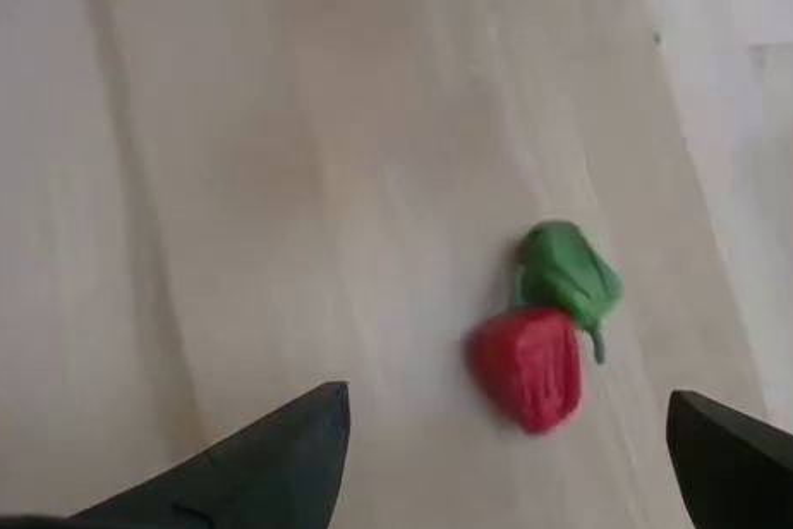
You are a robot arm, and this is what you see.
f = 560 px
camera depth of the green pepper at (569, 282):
159 mm.
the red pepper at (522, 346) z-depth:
149 mm.
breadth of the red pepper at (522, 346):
30 mm.
